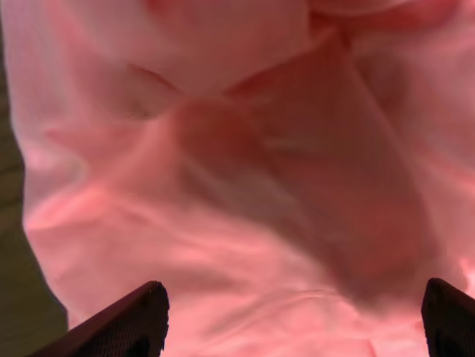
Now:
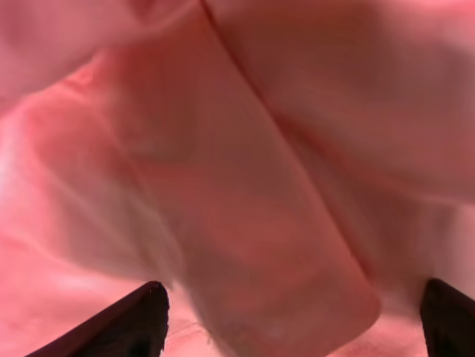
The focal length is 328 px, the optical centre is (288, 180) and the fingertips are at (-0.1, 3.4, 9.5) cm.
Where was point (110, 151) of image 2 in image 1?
[252, 144]
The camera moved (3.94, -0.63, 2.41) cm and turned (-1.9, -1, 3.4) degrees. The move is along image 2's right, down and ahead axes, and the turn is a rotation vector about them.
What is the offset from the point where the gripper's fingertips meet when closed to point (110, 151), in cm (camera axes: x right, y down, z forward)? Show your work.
In image 1: (252, 144)
Lens distortion: small
With the camera's turn undone = (252, 144) rotated by (1.9, 1, -3.4) degrees = (255, 135)
Parallax in x = 255 - 110 = 145 px
Pixels from centre = 255 - 288 = -33 px
Depth = (focal length * move right - pixels from centre * move ahead) / parallax = (328 * 3.94 - (-33) * 2.41) / 145 = (1292.32 - (-79.53)) / 145 = 1371.85 / 145 = 9.5 cm
Right of the camera = (x - centre x) * depth / focal length = (110 - 288) * 9.5 / 328 = -5.2 cm
Down from the camera = (y - centre y) * depth / focal length = (151 - 180) * 9.5 / 328 = -0.8 cm
From the fingertips = (right, down, depth) - fingertips = (-5.2, -0.8, 9.5) - (-0.1, 3.4, 9.5) = (-5.1, -4.2, 0.0) cm
Would closing now pinch that exact spot? no
